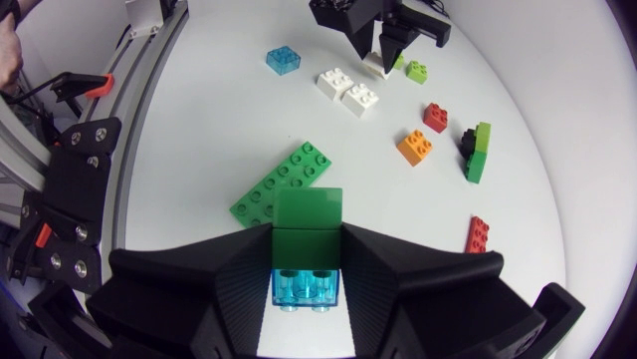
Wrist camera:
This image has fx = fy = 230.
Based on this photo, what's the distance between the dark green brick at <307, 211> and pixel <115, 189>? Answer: Approx. 172 millimeters
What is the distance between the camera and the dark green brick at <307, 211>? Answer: Approx. 99 millimeters
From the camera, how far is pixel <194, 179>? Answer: Approx. 191 millimeters
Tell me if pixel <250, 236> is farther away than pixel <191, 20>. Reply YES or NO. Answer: NO
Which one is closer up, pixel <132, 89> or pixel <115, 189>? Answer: Pixel <115, 189>
